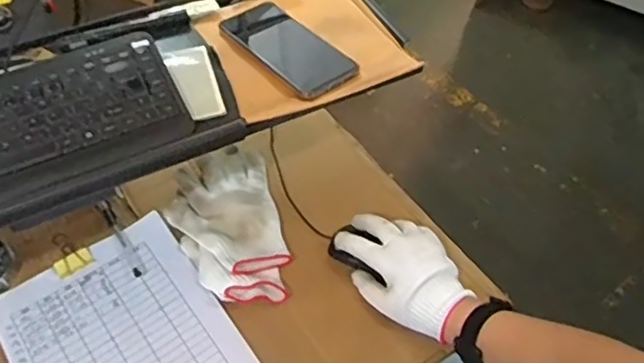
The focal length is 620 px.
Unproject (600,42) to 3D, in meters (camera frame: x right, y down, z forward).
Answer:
(0.831, -0.414, 1.819)

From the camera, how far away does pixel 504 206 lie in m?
1.541

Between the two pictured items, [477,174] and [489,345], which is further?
[477,174]

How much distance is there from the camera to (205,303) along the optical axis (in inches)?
27.31

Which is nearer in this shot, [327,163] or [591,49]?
[327,163]

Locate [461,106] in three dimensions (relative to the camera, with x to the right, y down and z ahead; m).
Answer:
(0.389, -0.208, 1.706)

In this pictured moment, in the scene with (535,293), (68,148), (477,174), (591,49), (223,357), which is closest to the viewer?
(68,148)

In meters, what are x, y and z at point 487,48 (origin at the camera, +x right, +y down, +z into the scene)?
(0.509, -0.410, 1.885)

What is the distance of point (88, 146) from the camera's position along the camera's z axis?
0.581m

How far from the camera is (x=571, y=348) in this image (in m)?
0.521

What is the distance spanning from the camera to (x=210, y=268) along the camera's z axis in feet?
2.309

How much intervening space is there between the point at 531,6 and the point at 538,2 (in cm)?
2.3

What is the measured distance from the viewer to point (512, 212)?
1526 millimetres

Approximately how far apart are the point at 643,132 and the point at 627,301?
49.6 cm

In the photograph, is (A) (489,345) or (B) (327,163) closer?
(A) (489,345)

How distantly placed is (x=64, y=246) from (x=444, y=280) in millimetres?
450

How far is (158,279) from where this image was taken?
2.350 feet

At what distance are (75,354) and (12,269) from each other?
0.498ft

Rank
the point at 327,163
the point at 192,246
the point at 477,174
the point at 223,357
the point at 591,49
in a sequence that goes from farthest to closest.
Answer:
the point at 591,49 → the point at 477,174 → the point at 327,163 → the point at 192,246 → the point at 223,357

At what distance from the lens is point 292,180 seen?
799 millimetres

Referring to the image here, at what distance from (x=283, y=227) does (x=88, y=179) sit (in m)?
0.260

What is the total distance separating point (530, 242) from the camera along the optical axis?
1.488m

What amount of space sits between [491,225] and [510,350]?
3.240 ft
